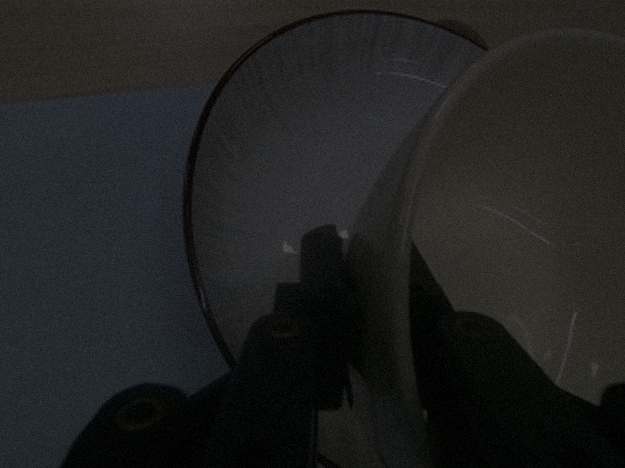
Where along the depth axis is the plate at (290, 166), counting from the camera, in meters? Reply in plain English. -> From the lens, the plate at (290, 166) is about 0.160 metres away.
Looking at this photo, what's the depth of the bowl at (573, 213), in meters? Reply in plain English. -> Judging by eye, the bowl at (573, 213) is 0.122 metres from the camera.
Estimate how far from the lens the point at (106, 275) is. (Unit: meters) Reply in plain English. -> The point at (106, 275) has a depth from the camera of 0.135 metres.
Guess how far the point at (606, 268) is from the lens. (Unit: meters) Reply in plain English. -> From the lens, the point at (606, 268) is about 0.116 metres away.
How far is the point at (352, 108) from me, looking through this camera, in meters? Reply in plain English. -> The depth of the point at (352, 108) is 0.176 metres.
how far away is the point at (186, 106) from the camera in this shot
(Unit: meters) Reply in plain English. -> The point at (186, 106) appears at a camera distance of 0.161 metres.
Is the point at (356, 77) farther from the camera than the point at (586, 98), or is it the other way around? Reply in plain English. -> Seen from the camera, of the point at (356, 77) and the point at (586, 98) the further one is the point at (356, 77).
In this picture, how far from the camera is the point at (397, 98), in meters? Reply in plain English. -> The scene depth at the point at (397, 98) is 0.184 metres.
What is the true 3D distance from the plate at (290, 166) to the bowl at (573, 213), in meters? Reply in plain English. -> The distance from the plate at (290, 166) to the bowl at (573, 213) is 0.094 metres.
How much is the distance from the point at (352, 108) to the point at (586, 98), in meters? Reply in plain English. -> The straight-line distance between the point at (352, 108) and the point at (586, 98) is 0.094 metres.
